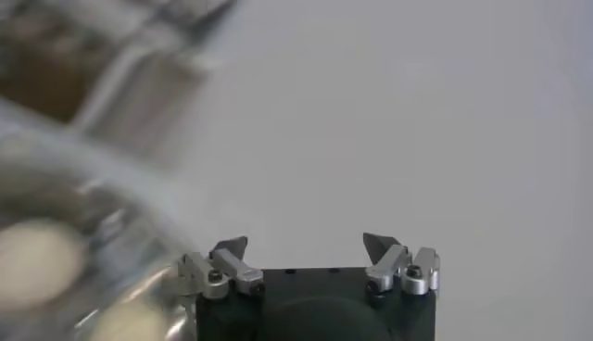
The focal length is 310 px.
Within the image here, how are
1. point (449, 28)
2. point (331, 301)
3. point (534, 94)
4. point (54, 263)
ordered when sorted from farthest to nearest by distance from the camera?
1. point (449, 28)
2. point (534, 94)
3. point (54, 263)
4. point (331, 301)

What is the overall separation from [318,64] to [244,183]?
0.28 m

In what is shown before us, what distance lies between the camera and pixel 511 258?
0.32 meters

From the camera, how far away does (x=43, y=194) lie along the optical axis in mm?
300

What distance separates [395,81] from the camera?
46.7 cm

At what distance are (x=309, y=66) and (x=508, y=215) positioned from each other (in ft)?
1.41

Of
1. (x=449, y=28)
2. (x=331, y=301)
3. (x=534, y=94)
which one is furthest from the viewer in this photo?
(x=449, y=28)

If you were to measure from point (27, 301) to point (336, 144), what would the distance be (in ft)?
1.36

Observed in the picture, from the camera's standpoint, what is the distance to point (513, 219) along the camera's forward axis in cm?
33.2

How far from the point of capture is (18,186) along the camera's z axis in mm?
285

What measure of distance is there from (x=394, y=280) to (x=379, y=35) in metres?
0.47

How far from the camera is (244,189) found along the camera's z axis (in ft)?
2.01

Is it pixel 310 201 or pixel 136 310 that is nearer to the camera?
pixel 136 310

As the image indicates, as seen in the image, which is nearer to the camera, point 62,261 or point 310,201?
point 62,261

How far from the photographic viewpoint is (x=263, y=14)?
2.530 ft

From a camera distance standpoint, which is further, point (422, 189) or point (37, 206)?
point (422, 189)

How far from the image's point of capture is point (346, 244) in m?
0.43

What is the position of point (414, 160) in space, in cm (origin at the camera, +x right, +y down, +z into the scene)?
(15.5, -2.0, 40.9)

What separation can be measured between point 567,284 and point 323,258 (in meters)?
0.27

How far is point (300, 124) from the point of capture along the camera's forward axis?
569mm

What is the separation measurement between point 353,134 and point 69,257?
0.39 m

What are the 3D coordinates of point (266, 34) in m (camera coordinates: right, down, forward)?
(-0.078, -0.342, 0.738)

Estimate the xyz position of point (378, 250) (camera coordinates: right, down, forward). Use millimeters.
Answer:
(51, 48, 194)
